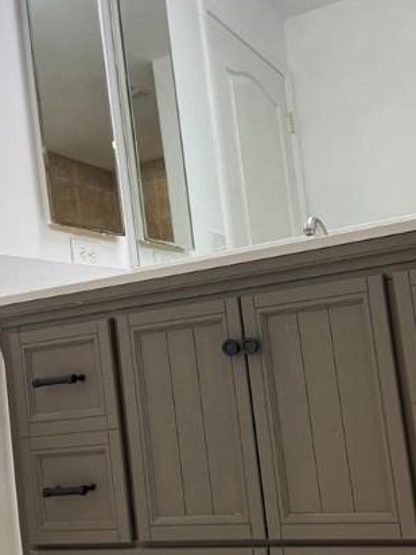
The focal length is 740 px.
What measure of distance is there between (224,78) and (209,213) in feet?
1.20

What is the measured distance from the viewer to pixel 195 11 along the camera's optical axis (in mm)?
2100

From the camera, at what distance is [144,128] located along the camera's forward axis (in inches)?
85.7

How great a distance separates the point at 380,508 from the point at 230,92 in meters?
1.25

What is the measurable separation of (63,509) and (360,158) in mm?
1072

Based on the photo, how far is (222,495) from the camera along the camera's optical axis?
1289 mm

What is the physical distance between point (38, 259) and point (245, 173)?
24.0 inches

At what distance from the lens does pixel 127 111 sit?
221 cm

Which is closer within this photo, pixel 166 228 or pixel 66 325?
pixel 66 325

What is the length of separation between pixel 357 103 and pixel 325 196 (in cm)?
24

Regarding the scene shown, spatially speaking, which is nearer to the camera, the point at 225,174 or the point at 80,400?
the point at 80,400

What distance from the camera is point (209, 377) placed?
1.31m

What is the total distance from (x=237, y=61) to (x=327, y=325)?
1.05 meters

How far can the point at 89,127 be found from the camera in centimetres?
208

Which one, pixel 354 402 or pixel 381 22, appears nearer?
pixel 354 402

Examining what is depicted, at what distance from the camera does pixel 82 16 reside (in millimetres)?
2134

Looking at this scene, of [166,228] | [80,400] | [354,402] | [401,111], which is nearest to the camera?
[354,402]

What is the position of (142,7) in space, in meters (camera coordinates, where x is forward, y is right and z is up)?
(2.20, -0.19, 0.78)

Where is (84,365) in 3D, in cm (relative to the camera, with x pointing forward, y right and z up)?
(144, -24, -17)

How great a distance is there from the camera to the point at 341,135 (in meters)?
1.86

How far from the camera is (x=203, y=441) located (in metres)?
1.31

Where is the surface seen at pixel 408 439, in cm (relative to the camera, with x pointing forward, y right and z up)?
(114, 32, -26)

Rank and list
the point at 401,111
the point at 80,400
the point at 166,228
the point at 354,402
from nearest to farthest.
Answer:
the point at 354,402 → the point at 80,400 → the point at 401,111 → the point at 166,228
